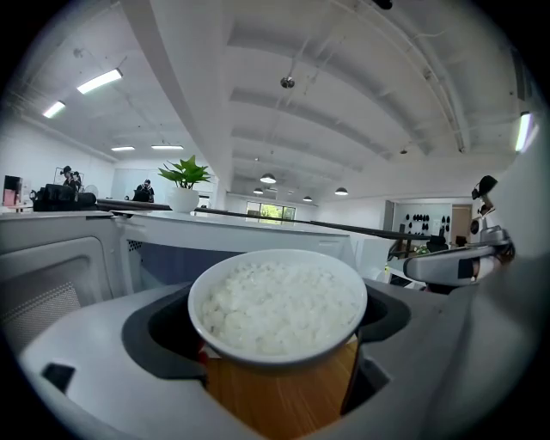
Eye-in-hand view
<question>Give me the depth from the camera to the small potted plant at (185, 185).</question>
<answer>0.21 metres.</answer>
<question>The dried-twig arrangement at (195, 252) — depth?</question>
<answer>No dried-twig arrangement in view, so I can't say.</answer>
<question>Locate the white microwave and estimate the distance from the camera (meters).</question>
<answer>(250, 235), 0.16 metres</answer>
